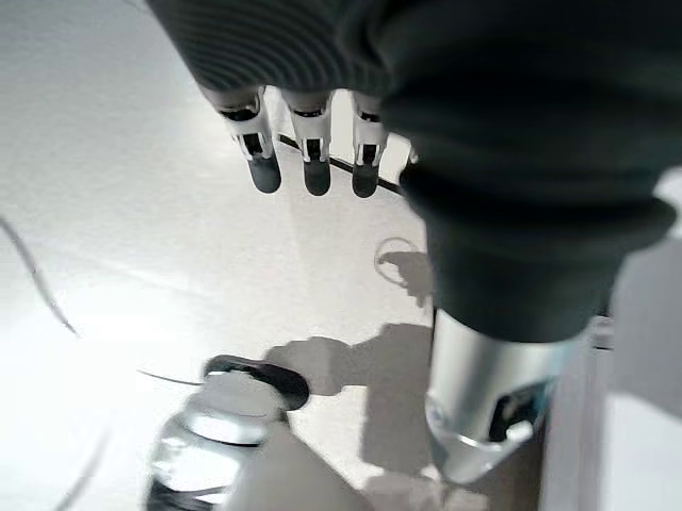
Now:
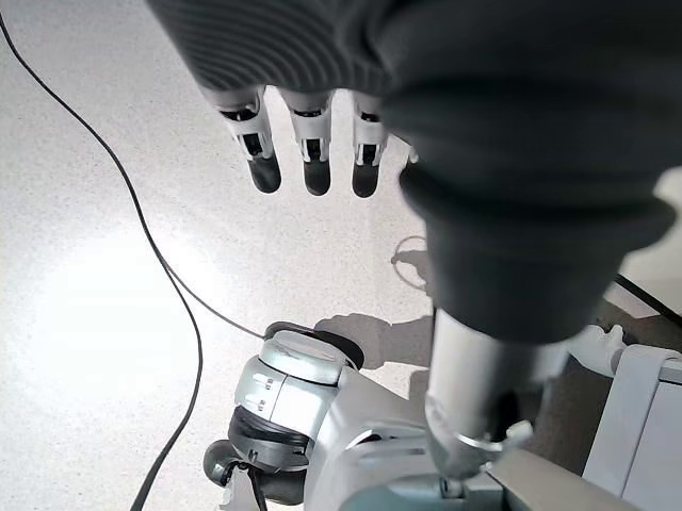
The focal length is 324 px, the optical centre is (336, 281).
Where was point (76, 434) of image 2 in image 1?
out of view
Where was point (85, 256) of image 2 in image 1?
out of view
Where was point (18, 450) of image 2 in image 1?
out of view
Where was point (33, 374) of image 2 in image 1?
out of view
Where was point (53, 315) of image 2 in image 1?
out of view
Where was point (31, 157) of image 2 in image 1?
out of view
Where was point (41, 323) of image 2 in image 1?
out of view
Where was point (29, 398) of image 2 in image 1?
out of view
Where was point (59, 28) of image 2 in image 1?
out of view
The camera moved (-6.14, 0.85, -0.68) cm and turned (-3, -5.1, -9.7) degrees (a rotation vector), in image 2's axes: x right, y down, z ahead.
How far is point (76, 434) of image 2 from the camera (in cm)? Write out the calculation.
Same point in image 1: out of view, so can't triangulate
Depth ≈ 56.7 cm
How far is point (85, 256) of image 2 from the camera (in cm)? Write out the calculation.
Same point in image 1: out of view, so can't triangulate
Depth ≈ 60.3 cm
